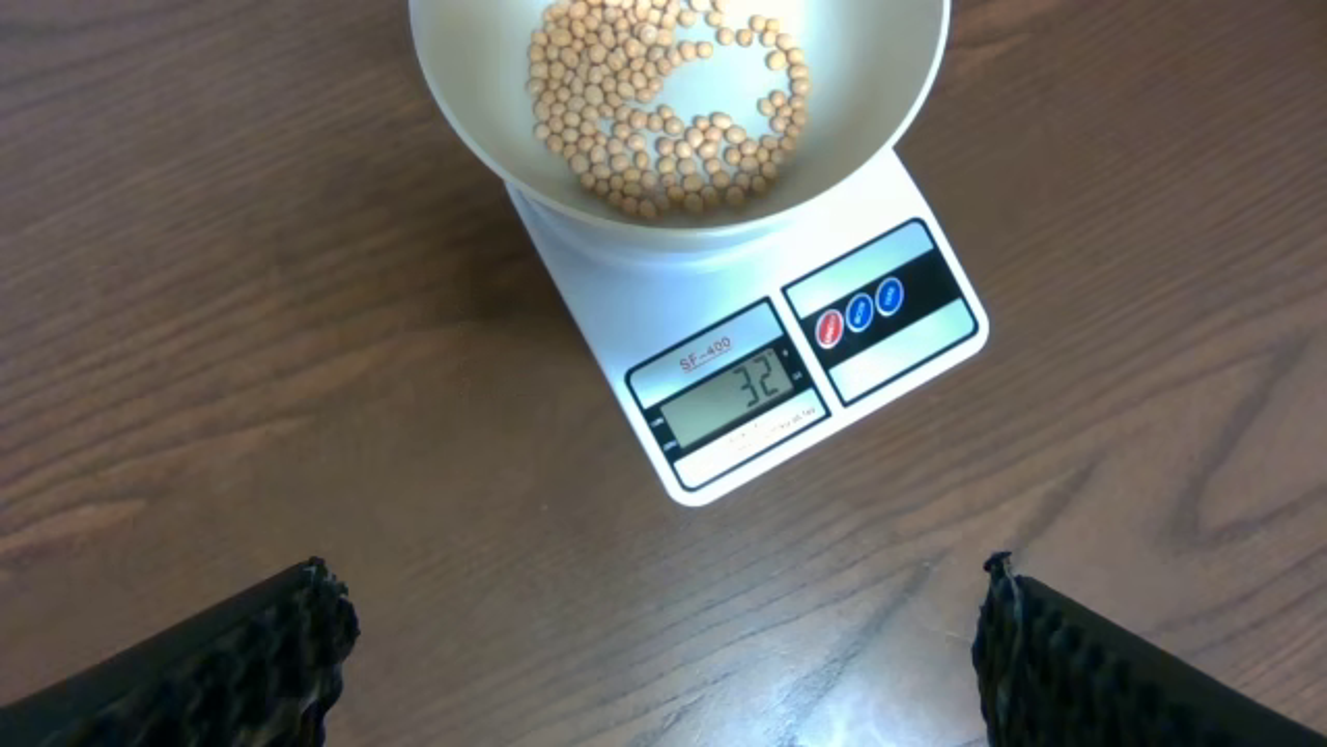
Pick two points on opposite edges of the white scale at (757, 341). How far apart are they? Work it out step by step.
Actual span ≈ 15.0 cm
Edge pixels: (595, 354), (914, 185)
Apparent span = √((914 - 595)² + (354 - 185)²) = 361 px
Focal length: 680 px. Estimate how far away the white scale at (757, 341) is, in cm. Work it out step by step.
Distance = focal length × actual span / apparent span = 680 × 15.0 / 361 = 28.3 cm
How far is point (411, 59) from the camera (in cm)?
31.4
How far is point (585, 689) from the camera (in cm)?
27.1
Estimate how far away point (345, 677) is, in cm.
27.1
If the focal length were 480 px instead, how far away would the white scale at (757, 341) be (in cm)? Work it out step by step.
Distance = focal length × actual span / apparent span = 480 × 15.0 / 361 = 19.9 cm
